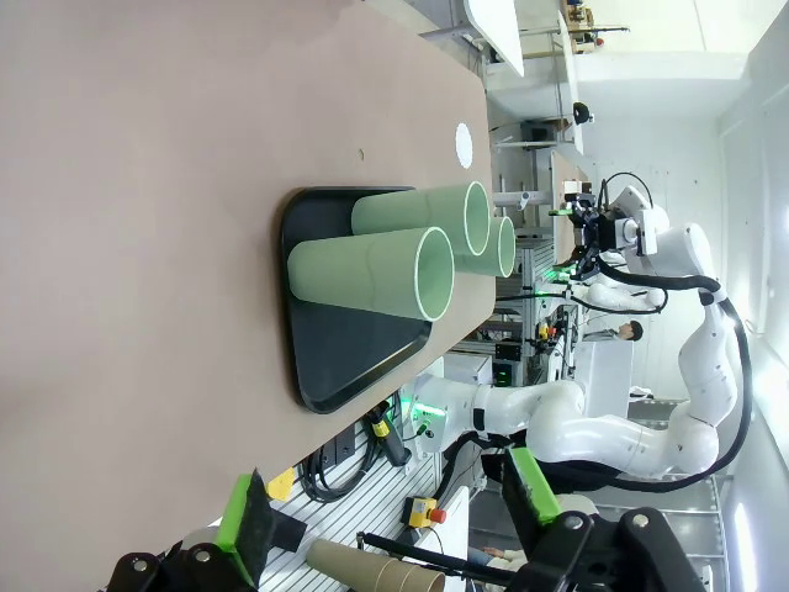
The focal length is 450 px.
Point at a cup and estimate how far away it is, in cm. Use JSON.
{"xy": [459, 209], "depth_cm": 47.0}
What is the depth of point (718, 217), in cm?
398.5
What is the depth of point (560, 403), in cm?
89.1
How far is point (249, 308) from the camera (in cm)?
42.0
